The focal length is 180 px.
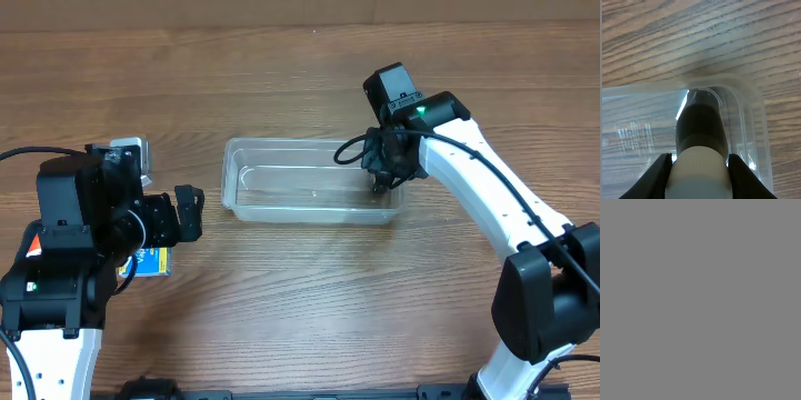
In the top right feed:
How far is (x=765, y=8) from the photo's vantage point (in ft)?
0.58

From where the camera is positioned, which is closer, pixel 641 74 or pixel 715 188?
pixel 715 188

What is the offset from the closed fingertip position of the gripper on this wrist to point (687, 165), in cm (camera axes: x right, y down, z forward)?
(-0.4, -0.7, -2.0)

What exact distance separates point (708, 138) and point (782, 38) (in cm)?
14.1

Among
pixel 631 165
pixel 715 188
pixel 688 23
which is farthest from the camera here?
pixel 631 165

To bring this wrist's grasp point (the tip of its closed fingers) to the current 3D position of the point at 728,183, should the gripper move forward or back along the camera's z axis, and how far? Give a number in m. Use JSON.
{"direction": "back", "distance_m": 0.021}

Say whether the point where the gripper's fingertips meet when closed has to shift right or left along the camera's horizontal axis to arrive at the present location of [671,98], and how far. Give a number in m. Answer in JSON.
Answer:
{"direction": "left", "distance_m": 0.031}

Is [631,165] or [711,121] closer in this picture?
[711,121]

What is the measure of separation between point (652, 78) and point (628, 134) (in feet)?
0.24

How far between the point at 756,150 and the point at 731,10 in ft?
0.50

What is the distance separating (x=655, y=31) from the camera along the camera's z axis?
186 millimetres

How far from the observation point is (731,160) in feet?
0.27

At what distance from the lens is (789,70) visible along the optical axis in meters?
0.19

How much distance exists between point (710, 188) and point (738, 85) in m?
0.14

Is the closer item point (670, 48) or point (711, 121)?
point (711, 121)

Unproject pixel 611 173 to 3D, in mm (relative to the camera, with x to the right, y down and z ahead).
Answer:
(-111, 91, 217)

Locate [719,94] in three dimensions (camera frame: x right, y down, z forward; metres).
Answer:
(0.020, -0.006, 0.194)

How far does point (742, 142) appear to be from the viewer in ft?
0.66

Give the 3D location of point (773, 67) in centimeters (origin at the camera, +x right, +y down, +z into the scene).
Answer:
(7.5, -3.3, 18.6)

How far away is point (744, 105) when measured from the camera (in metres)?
0.20

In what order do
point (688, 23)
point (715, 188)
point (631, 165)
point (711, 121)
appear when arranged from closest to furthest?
1. point (715, 188)
2. point (711, 121)
3. point (688, 23)
4. point (631, 165)

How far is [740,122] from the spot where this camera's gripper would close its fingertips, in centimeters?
11.3

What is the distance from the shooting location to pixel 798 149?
20.1cm

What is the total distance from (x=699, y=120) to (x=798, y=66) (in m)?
0.13

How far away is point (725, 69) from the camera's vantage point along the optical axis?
0.19 metres

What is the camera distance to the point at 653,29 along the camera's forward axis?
0.609ft

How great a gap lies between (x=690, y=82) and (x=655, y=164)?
12.4 centimetres
